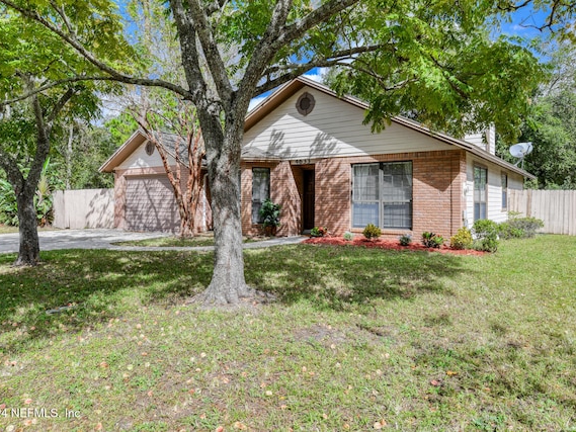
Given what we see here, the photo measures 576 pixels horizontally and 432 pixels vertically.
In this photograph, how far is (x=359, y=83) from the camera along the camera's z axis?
7429 millimetres

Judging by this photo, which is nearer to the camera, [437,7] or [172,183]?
[437,7]

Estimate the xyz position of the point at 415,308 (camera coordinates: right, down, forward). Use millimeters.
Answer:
(1888, 1362, 5124)

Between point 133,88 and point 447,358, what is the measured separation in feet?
44.2

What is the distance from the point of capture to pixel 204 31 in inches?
201

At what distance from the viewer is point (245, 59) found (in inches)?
301

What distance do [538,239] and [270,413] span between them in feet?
47.2

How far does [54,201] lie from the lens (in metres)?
19.5

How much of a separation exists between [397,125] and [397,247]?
13.0 ft

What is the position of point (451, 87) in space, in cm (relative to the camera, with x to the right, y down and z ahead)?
(238, -186, 501)

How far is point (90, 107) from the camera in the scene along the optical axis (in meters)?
9.06

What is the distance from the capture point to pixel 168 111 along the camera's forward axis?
13.7m

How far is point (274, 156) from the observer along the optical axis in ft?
45.1

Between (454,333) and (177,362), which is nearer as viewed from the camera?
(177,362)

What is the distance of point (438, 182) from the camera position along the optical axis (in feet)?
35.4

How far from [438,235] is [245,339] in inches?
333

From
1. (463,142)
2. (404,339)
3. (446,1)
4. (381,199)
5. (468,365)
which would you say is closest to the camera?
(468,365)

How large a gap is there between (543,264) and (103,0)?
10.7 metres

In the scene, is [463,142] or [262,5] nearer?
[262,5]

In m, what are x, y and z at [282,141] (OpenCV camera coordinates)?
(-0.19, -2.97, 13.87)

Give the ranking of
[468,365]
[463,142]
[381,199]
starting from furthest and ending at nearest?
1. [381,199]
2. [463,142]
3. [468,365]

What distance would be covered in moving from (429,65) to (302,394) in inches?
173

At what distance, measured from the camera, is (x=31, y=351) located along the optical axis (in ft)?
12.8
